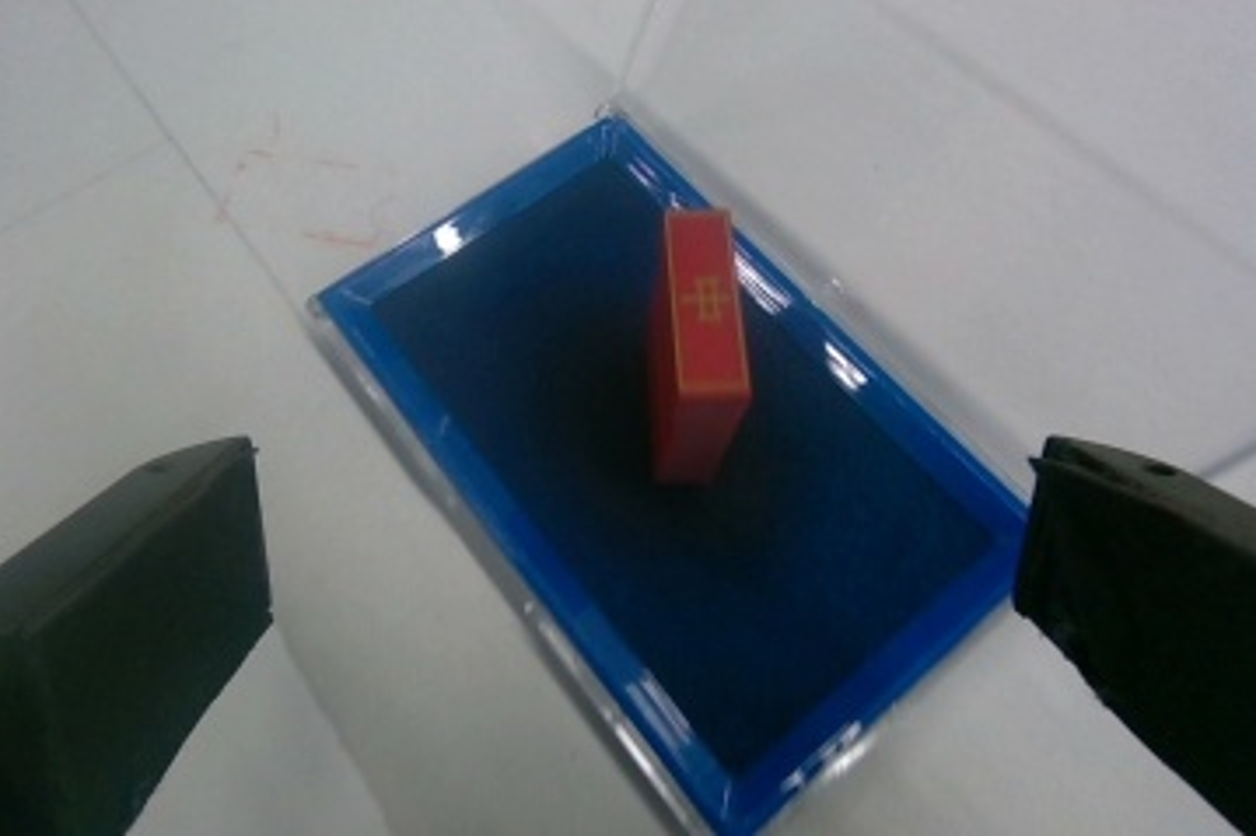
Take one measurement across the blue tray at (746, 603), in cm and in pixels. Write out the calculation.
Real size ≈ 13.0 cm
Edge pixels: (471, 205), (888, 704)
Size in pixels = √((888 - 471)² + (704 - 205)²) = 650 px
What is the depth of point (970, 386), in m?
0.17
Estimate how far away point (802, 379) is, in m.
0.15
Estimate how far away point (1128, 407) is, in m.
0.17
